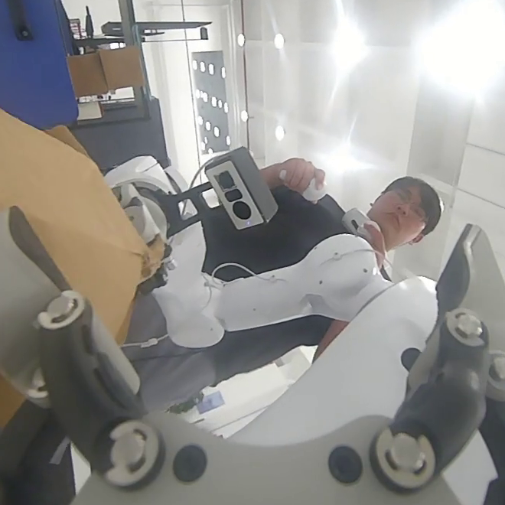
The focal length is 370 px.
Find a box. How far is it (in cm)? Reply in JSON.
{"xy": [107, 69], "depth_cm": 76.2}
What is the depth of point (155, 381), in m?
0.74
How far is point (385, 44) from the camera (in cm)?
515.1
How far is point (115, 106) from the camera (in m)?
2.14
